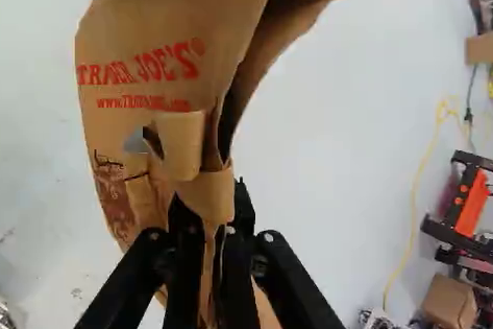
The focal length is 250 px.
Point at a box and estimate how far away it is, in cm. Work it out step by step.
Location: (449, 304)
Edges: (426, 295), (476, 317)
Span in pixels = sqrt((476 - 426)^2 + (317 - 295)^2) = 55 px
Real span: about 43.8 cm
Depth = focal length * real span / span in pixels = 250 * 43.8 / 55 = 199.1 cm
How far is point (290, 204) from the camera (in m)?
1.113
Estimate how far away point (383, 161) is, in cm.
144.5
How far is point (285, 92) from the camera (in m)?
1.049
